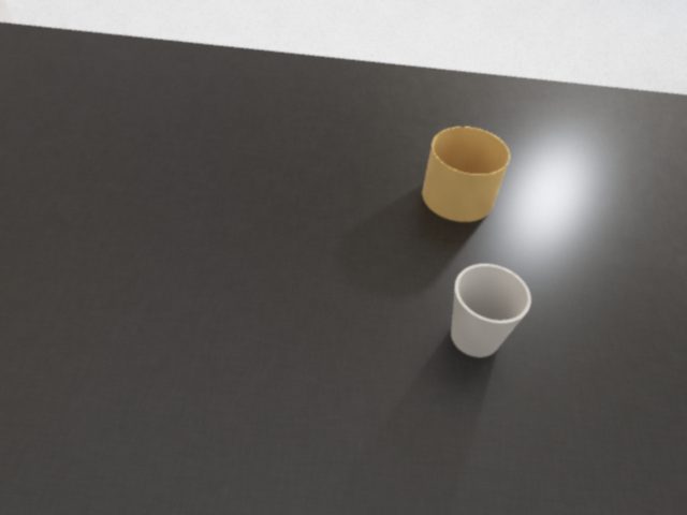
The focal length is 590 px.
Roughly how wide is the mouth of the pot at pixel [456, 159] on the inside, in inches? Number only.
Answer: 4.1
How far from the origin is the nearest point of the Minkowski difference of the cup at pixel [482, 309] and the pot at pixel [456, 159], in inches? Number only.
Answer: 6.1
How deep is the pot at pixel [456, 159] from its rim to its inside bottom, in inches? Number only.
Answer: 3.2
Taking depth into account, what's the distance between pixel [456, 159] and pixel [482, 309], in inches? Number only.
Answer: 10.7
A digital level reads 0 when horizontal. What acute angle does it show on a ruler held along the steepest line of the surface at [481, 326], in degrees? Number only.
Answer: 82
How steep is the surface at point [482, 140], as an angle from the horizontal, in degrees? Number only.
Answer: 90
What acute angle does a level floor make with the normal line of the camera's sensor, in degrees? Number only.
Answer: 48
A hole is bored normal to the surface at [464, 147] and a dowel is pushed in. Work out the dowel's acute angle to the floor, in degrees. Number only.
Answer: 0
